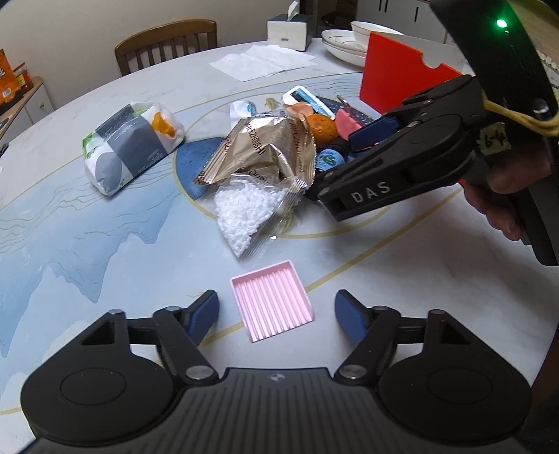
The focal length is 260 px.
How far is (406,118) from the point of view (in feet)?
0.57

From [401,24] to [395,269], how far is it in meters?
2.42

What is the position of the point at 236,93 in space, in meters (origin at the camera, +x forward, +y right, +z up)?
(0.339, -0.058, 0.203)

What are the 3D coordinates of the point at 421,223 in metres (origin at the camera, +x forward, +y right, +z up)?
(0.203, 0.126, 0.008)

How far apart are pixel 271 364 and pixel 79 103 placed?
0.60 meters

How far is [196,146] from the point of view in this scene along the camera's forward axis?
263 millimetres

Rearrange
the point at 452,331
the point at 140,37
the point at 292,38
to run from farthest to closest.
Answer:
the point at 140,37 → the point at 292,38 → the point at 452,331

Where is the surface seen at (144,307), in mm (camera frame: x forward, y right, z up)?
(160, -92, -52)

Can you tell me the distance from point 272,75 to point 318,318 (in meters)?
0.39

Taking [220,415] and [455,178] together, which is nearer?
[220,415]

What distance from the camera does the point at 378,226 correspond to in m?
0.20

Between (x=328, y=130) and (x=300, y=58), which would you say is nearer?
(x=328, y=130)

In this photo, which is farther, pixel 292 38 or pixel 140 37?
pixel 140 37

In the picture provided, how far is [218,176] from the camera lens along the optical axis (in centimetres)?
20.4

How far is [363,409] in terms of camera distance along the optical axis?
0.149 ft

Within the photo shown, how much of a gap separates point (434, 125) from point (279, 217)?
0.12 meters

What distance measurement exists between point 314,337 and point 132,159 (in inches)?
8.83

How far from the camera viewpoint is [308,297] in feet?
0.55

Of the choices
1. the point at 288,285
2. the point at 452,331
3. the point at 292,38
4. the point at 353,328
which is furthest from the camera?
the point at 292,38

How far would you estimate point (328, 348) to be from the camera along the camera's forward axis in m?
0.15

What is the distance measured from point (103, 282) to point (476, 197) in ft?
0.91

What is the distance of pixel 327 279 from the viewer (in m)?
0.17

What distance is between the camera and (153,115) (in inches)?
8.87
